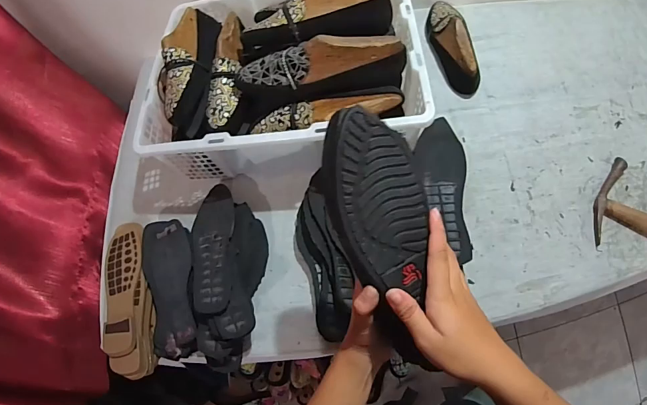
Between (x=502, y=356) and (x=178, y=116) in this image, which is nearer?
(x=502, y=356)

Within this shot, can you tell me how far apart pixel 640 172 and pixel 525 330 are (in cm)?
76.5

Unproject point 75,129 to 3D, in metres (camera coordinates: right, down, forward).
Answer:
(-0.552, -0.129, 0.772)

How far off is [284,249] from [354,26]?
0.372 meters

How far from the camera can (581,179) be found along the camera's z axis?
0.616 meters

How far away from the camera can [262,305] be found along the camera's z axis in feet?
2.080

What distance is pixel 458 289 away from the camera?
32.7 cm

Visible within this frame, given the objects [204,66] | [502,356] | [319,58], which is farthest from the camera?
[204,66]

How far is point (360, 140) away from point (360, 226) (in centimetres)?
6.9

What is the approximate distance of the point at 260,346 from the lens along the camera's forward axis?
60.1 cm

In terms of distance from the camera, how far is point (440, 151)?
0.639 meters

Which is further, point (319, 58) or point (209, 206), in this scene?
point (209, 206)

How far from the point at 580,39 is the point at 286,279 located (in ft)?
2.571

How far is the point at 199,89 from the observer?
24.28 inches

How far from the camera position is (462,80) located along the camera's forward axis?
703mm

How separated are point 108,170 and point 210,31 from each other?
1.384 feet

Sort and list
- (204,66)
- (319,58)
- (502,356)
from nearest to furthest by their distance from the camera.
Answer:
1. (502,356)
2. (319,58)
3. (204,66)

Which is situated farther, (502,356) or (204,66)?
(204,66)

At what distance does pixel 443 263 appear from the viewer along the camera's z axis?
1.073ft

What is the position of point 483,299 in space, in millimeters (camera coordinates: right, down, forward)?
(231, 153, 568)

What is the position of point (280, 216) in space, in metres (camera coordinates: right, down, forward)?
(-0.072, 0.025, 0.686)

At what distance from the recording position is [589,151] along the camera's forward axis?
0.632 metres

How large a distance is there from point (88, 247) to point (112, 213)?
12.6cm
